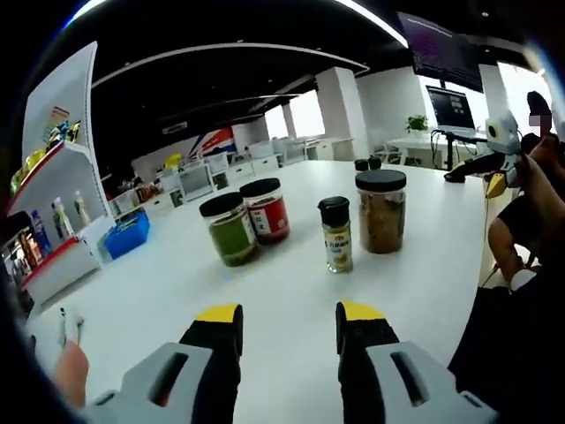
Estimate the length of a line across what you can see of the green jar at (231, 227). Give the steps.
Actual size: about 7.6 cm
Edge pixels: (211, 237), (249, 220)
Apparent size = sqrt((249 - 211)^2 + (237 - 220)^2) = 42 px
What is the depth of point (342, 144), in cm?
378.3
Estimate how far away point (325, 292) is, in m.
0.239
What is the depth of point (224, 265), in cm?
34.8
